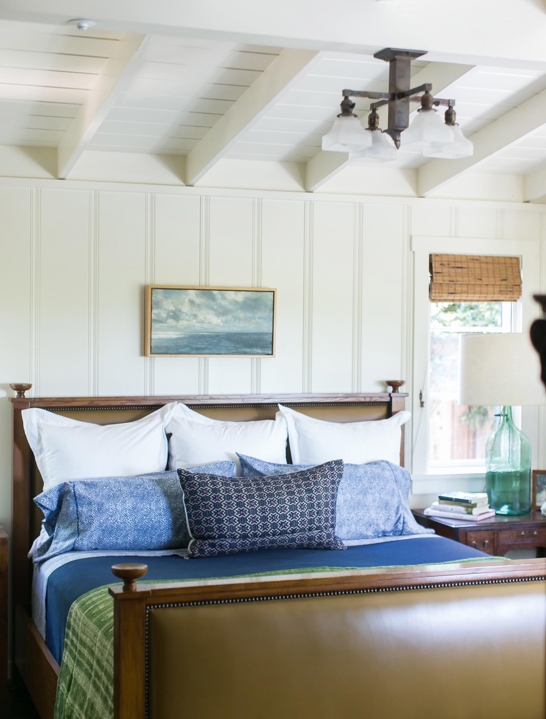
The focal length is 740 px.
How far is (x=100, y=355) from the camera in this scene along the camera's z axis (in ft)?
12.4

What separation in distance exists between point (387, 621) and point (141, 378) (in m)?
2.16

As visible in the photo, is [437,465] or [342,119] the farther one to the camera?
[437,465]

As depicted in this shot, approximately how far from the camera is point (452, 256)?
170 inches

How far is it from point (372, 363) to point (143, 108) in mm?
1876

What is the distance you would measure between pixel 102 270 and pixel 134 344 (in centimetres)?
41

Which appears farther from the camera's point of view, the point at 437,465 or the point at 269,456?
the point at 437,465

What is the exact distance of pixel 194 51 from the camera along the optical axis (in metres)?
2.62

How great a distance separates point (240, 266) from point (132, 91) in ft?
4.09

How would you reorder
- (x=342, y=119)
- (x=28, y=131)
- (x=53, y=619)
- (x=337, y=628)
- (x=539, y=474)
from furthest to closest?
(x=539, y=474)
(x=28, y=131)
(x=53, y=619)
(x=342, y=119)
(x=337, y=628)

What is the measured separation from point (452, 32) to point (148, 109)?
58.4 inches

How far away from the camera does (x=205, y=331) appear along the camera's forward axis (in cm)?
391

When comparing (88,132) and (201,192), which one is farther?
(201,192)

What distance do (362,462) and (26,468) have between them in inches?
65.9

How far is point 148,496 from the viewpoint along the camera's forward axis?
3213mm

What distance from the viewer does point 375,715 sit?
6.46 feet

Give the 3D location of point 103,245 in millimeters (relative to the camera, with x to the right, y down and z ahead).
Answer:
(-872, -586, 3812)

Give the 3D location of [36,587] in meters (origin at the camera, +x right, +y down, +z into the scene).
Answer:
(-1.04, 1.00, 3.26)

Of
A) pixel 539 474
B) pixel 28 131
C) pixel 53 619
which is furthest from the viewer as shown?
pixel 539 474

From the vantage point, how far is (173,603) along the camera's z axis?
6.26ft

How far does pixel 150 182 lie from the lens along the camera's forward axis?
388 centimetres

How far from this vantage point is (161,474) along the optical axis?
3.41 metres

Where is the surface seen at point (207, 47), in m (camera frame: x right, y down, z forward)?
(-0.23, -1.09, 2.59)
